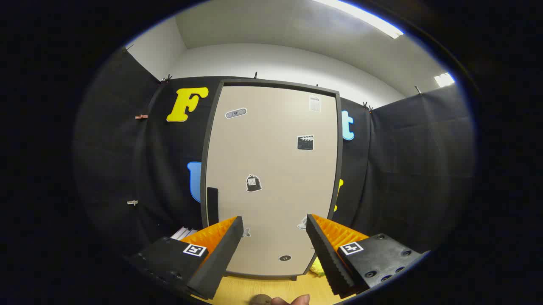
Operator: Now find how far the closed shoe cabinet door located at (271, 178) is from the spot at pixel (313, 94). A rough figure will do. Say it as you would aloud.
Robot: twenty-eight centimetres
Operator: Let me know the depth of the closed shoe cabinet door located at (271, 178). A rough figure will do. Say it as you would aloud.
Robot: thirty-two centimetres
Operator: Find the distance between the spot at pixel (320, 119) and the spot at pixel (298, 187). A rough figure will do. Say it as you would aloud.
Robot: twenty-one centimetres
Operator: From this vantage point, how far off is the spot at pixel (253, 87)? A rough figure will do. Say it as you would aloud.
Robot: thirty-three centimetres
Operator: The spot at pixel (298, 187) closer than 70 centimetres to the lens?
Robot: yes
